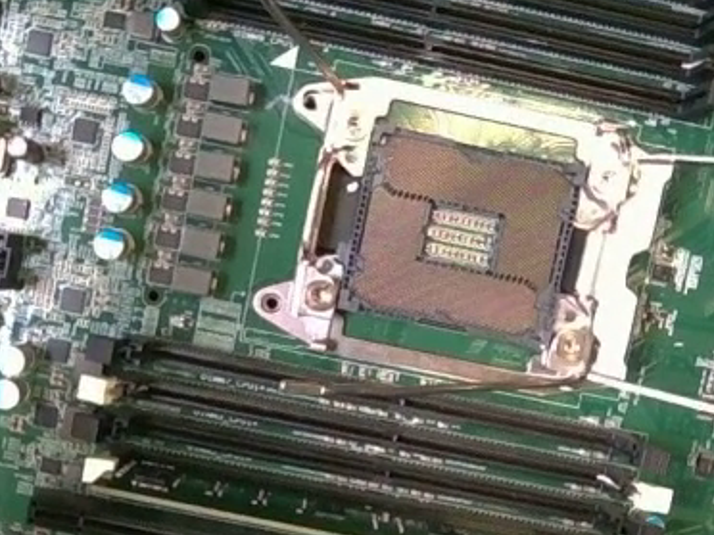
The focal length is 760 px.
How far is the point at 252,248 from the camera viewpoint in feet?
0.686

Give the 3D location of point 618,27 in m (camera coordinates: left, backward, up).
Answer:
(-0.071, -0.212, 0.065)

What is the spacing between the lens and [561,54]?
0.212m

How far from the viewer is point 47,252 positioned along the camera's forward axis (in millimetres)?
207

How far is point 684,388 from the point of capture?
0.706 feet

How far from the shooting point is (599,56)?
209mm

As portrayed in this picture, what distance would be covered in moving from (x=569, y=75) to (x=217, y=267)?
109 millimetres

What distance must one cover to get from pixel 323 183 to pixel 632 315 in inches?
3.48

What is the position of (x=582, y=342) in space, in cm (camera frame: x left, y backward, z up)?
(-6.1, -20.7, -2.1)

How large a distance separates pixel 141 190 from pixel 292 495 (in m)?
0.093

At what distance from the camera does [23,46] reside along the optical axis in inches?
8.13

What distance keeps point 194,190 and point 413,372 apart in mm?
78

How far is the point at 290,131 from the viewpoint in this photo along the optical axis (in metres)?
0.210

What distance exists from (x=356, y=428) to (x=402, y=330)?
0.030 metres

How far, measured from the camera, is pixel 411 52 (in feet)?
0.680

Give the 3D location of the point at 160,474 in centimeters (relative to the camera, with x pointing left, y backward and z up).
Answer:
(5.1, -19.2, -5.4)

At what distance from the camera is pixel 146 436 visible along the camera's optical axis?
0.206 metres

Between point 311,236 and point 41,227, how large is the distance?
75 mm
